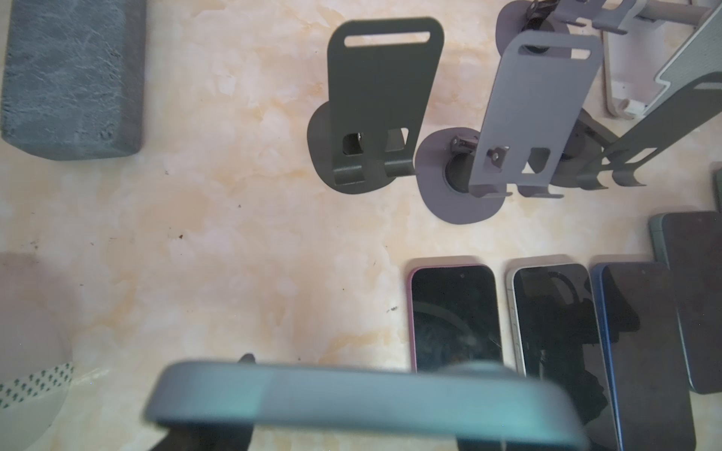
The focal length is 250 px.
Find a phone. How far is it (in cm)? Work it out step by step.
Position in the image: (555, 329)
Edges: (517, 367), (602, 353)
Size in the image = √((602 - 517)² + (367 - 353)²) = 86 px
Actual size ≈ 7.3 cm
Distance = focal length · actual size / size in the image = 250 · 7.3 / 86 = 21.2 cm
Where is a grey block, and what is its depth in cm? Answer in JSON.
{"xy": [71, 115], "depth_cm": 16.5}
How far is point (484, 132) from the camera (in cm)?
14.6
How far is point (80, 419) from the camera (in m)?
0.166
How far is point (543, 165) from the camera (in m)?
0.162
